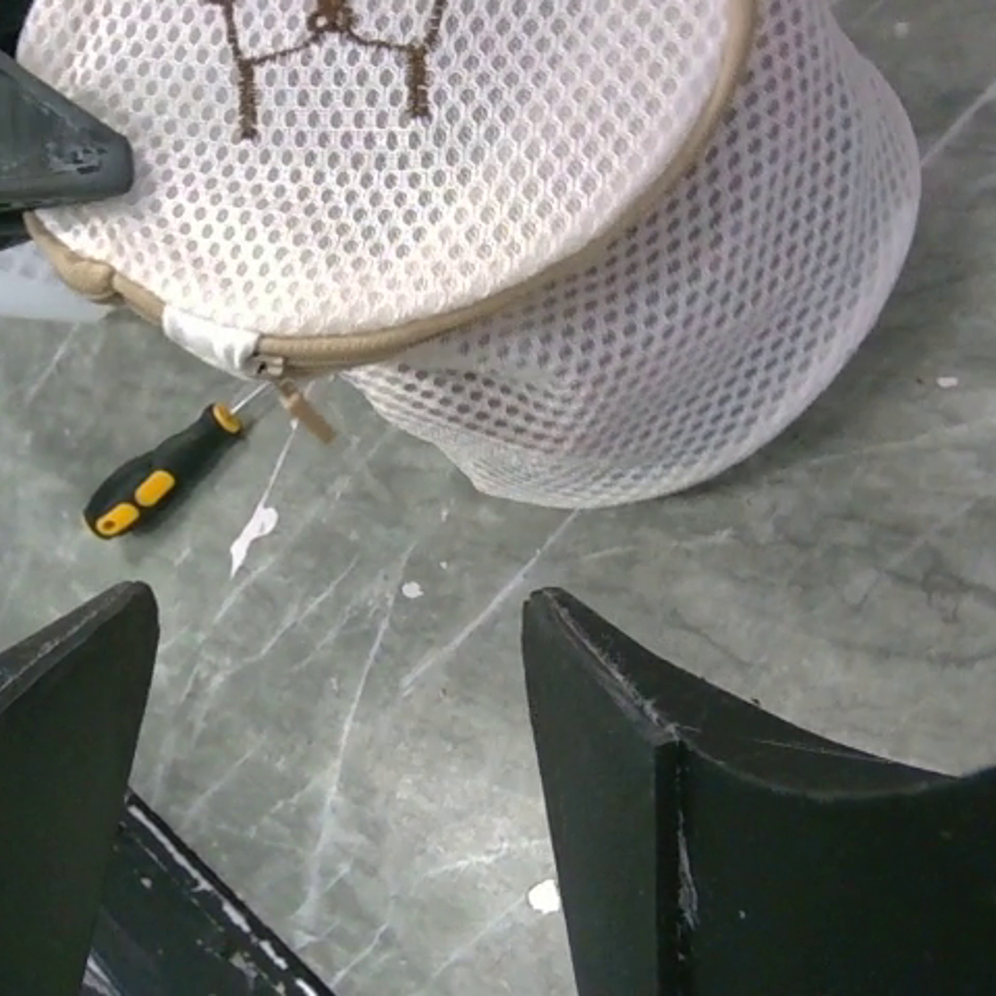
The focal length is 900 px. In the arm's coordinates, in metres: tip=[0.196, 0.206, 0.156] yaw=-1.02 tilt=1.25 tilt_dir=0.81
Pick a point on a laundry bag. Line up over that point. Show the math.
Laundry bag: pixel (542, 212)
Going straight down, the gripper lands at: (659, 673)
Error right in the picture ≈ 0.028 m (measured in the arm's xy plane; from this camera angle, the point appears left of the landing spot)
Error up in the picture ≈ 0.079 m
Picture right, in the arm's axes = (cos(yaw), sin(yaw)) = (cos(-1.02), sin(-1.02)) = (0.523, -0.852)
Picture up, in the arm's axes = (-sin(yaw), cos(yaw)) = (0.852, 0.523)
Move = error right * picture right + error up * picture up = 0.028 * (0.523, -0.852) + 0.079 * (0.852, 0.523) = (0.082, 0.017) m
New position = tip + move = (0.196, 0.206) + (0.082, 0.017) = (0.278, 0.223) m
Distance to move = sqrt(0.082^2 + 0.017^2) = 0.084 m
Lined up already (within 0.02 m)? 0.084 >= 0.02, so no
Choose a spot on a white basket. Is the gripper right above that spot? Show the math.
White basket: pixel (5, 285)
Going straight down, the gripper lands at: (659, 673)
Error right in the picture ≈ -0.255 m
Error up in the picture ≈ 0.181 m
Picture right, in the arm's axes = (cos(yaw), sin(yaw)) = (cos(-1.02), sin(-1.02)) = (0.523, -0.852)
Picture up, in the arm's axes = (-sin(yaw), cos(yaw)) = (0.852, 0.523)
Move = error right * picture right + error up * picture up = -0.255 * (0.523, -0.852) + 0.181 * (0.852, 0.523) = (0.021, 0.312) m
New position = tip + move = (0.196, 0.206) + (0.021, 0.312) = (0.217, 0.518) m
Distance to move = sqrt(0.021^2 + 0.312^2) = 0.313 m
Lined up (within 0.02 m)? 0.313 >= 0.02, so no
